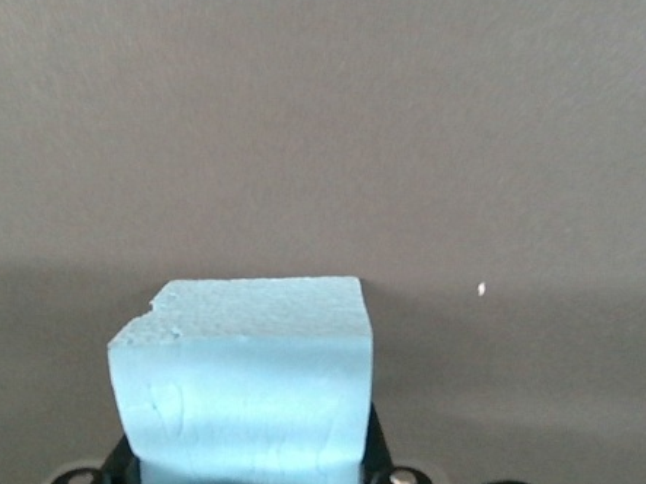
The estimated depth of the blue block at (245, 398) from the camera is 11.9 centimetres.
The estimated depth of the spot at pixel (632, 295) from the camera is 17.4 centimetres.
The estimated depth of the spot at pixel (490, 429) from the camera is 18.0 centimetres.
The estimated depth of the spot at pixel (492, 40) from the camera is 16.2 centimetres.
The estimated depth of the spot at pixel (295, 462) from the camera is 12.2 centimetres.
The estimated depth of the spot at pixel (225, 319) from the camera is 13.0 centimetres.
